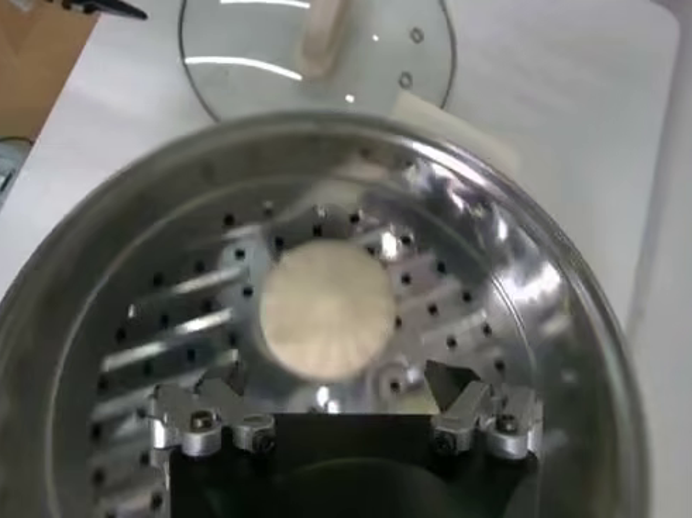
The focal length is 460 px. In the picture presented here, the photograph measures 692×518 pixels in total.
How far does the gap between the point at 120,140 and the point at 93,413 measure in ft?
0.892

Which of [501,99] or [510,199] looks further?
[501,99]

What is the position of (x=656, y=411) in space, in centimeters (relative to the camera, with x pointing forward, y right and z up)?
(45.2, 29.3, -14.5)

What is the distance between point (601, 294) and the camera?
229mm

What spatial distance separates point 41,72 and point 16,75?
0.064 m

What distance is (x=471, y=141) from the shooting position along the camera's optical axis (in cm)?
25.7

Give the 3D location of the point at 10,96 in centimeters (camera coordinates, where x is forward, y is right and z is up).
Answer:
(114.5, -87.8, 42.6)

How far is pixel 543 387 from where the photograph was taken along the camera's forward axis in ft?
0.845

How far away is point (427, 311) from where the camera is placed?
0.284 m

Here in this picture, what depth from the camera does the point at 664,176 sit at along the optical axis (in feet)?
1.695

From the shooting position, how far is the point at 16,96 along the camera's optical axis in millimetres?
1147

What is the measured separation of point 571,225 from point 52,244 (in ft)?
1.544

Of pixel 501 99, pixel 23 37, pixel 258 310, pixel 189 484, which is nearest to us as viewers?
pixel 189 484

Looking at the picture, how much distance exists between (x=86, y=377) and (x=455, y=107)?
0.418 m

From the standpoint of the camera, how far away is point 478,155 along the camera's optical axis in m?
0.254

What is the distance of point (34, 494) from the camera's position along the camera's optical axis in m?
0.216

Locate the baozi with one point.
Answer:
(326, 311)

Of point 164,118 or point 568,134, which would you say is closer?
point 164,118
